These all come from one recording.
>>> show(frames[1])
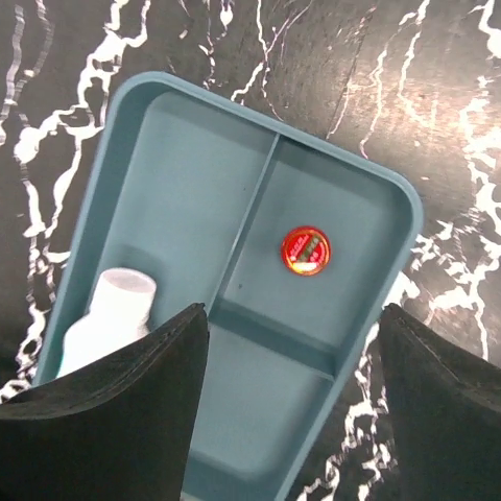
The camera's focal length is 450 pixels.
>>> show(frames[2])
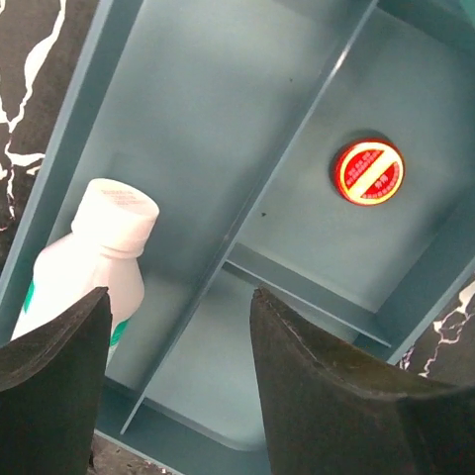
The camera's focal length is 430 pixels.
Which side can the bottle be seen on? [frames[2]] Left
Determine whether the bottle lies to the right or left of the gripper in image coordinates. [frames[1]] Left
